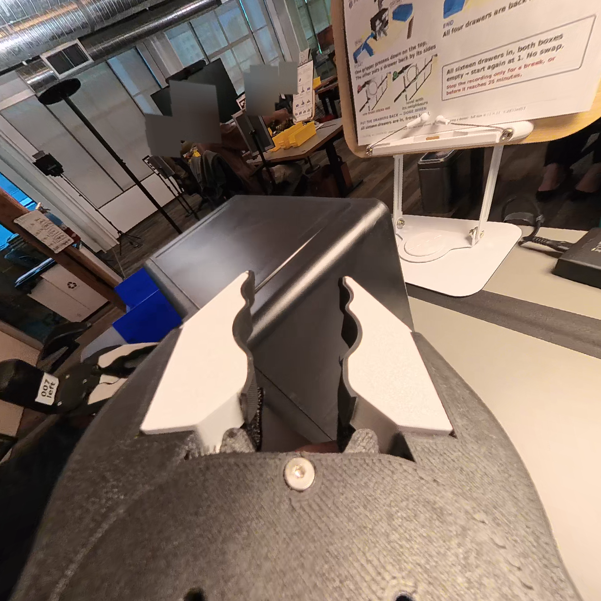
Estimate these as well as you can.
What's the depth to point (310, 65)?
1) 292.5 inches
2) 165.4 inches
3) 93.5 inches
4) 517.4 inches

3

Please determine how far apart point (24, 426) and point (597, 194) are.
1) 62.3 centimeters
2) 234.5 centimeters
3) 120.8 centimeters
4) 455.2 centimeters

4

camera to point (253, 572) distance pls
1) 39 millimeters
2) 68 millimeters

1

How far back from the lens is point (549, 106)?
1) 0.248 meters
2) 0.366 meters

1

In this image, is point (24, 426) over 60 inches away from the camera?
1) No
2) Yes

2

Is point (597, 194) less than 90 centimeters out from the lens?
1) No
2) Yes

1

